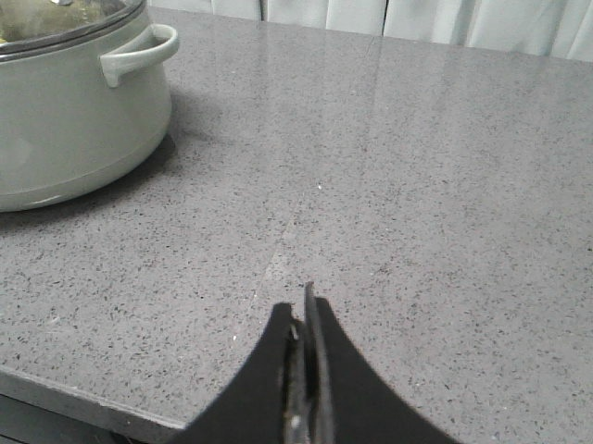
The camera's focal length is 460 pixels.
pixel (227,248) depth estimate (inches) ... 14.1
pixel (68,415) depth estimate (inches) ... 11.0
pixel (507,399) depth estimate (inches) ... 10.6
pixel (31,327) depth estimate (inches) ... 11.8
